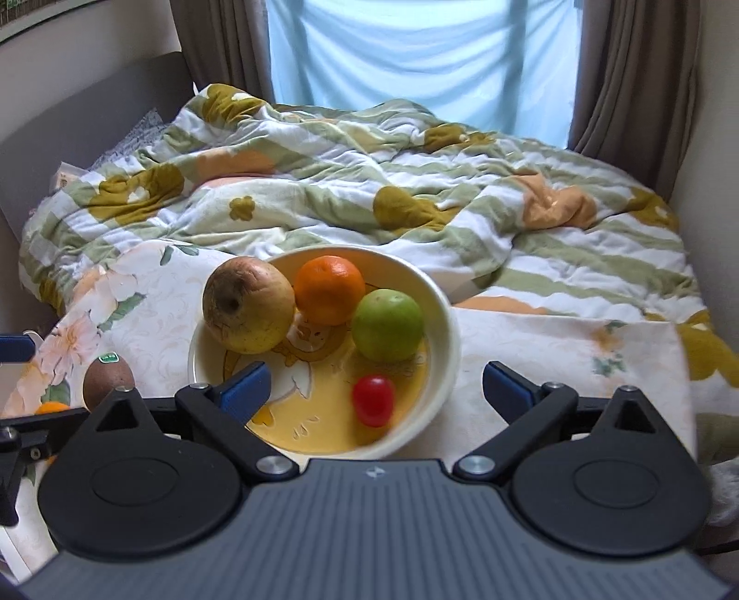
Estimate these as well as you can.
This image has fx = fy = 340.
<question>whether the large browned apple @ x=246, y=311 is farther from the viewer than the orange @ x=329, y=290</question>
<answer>no</answer>
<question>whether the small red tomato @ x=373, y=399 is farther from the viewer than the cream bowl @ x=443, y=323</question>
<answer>no</answer>
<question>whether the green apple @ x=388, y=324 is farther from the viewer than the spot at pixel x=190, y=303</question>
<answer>no</answer>
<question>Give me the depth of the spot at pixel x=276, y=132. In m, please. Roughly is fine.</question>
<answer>0.81 metres</answer>
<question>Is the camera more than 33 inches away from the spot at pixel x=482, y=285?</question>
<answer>no</answer>
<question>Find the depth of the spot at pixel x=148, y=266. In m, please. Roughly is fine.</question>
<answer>0.35 metres</answer>
